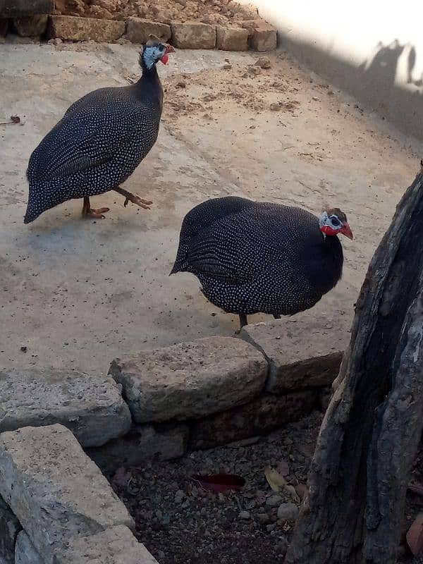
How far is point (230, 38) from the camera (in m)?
7.71
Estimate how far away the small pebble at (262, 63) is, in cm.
743.8
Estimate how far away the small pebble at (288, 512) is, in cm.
258.2
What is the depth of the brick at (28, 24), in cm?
724.2
